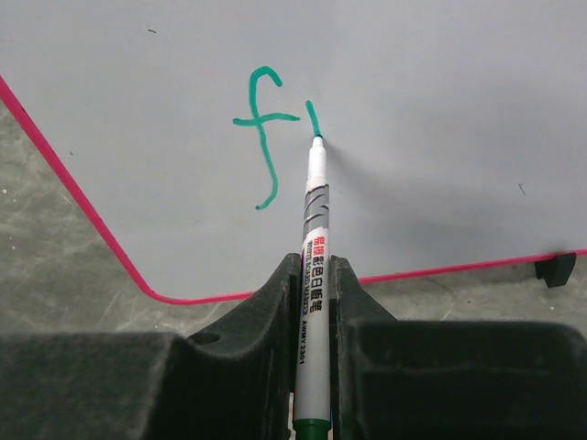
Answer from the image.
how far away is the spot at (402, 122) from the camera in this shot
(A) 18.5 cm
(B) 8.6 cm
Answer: (A) 18.5 cm
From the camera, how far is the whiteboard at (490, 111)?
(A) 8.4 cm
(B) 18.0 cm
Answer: (B) 18.0 cm
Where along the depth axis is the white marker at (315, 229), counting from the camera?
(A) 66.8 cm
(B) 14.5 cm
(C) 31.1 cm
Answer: (B) 14.5 cm
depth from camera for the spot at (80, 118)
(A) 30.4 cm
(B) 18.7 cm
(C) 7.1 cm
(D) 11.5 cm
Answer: (B) 18.7 cm
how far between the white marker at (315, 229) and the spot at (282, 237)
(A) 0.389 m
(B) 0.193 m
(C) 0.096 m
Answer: (C) 0.096 m
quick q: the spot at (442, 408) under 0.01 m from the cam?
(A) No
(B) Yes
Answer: (A) No
